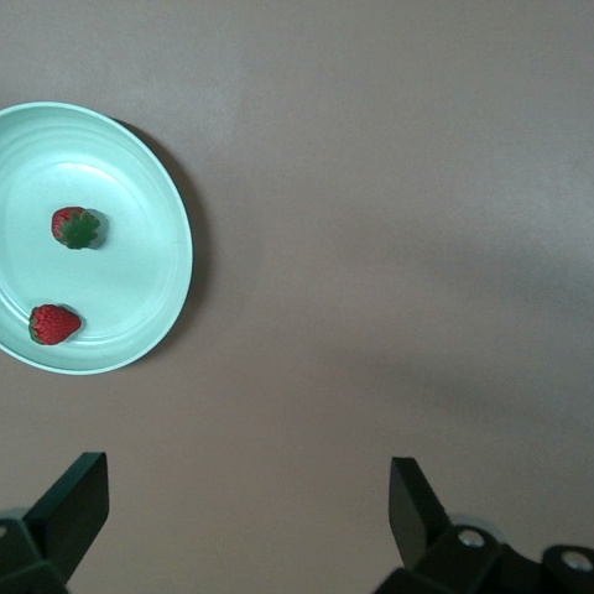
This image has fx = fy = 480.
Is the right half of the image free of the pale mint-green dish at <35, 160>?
yes

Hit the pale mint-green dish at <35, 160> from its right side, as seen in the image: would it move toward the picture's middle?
no

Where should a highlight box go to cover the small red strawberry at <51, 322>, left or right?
left

